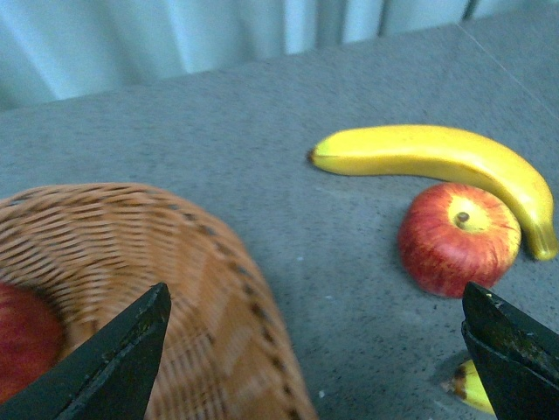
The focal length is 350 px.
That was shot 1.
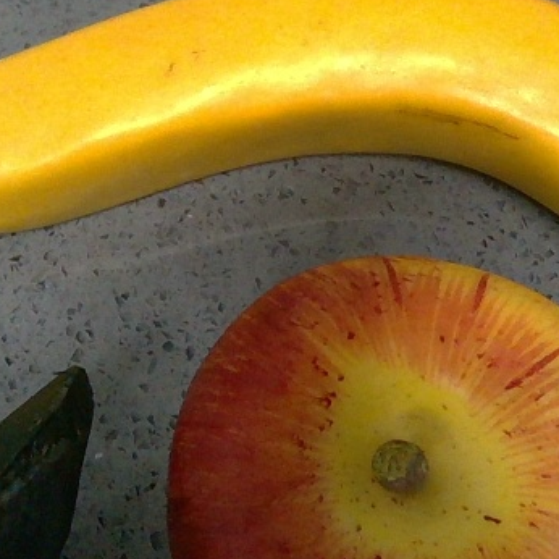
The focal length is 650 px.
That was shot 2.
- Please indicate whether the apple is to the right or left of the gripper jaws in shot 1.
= right
